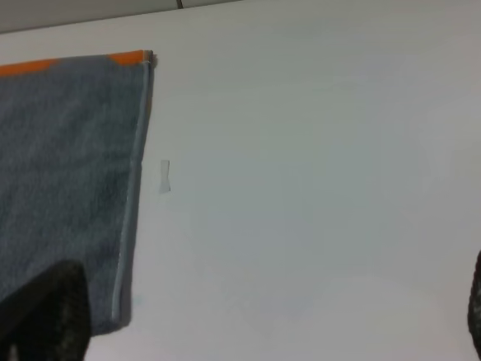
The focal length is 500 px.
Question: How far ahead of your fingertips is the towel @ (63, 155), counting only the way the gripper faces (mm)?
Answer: 373mm

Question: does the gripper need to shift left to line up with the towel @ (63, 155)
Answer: Yes

